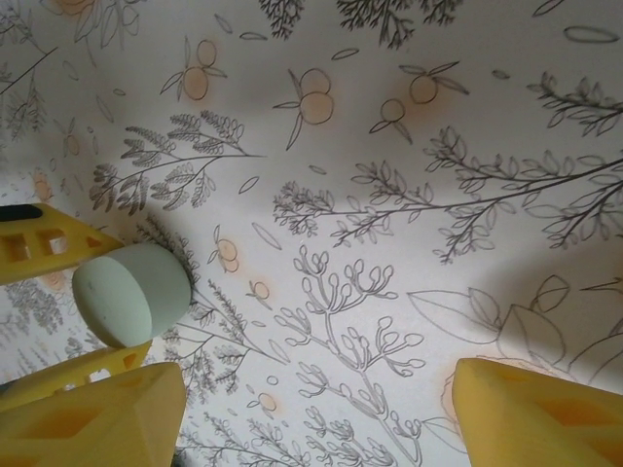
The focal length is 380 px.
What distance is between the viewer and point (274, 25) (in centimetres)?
10.7

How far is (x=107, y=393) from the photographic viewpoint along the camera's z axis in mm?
74

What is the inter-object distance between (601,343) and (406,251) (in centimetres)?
5.1

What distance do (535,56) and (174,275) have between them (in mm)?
141

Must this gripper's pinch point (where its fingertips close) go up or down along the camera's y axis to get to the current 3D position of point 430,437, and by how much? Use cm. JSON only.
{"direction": "down", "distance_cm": 3.2}

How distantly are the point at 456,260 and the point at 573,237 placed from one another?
2.7 centimetres

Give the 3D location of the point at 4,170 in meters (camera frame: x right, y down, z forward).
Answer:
(-0.186, -0.037, 0.225)

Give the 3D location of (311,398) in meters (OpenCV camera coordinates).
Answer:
(-0.001, 0.065, 0.148)

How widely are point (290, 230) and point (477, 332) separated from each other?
0.211 feet

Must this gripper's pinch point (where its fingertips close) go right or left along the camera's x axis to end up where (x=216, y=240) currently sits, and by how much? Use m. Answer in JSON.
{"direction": "left", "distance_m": 0.039}

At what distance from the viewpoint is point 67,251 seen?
153 millimetres

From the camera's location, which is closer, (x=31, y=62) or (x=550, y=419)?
(x=550, y=419)

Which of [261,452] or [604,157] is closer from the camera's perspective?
[604,157]

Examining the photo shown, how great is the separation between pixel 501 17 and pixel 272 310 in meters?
0.114

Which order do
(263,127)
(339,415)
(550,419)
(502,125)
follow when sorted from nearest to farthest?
(550,419) < (502,125) < (263,127) < (339,415)

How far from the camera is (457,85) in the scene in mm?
88

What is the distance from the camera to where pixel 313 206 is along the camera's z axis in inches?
4.70

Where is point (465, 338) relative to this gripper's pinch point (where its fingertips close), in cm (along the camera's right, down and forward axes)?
(4.2, -0.6, 1.3)

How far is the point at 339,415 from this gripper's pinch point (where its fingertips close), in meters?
0.060

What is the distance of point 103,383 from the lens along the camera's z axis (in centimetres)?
7.8

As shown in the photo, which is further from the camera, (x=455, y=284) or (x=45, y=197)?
(x=45, y=197)

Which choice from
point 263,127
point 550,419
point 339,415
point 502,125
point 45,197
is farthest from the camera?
point 45,197

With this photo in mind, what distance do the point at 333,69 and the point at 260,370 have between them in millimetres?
119

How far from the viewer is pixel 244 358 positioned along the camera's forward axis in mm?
162

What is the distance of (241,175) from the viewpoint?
0.130 meters

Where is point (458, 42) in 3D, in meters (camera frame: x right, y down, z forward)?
(0.033, -0.043, 0.085)

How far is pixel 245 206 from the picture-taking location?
13.4 cm
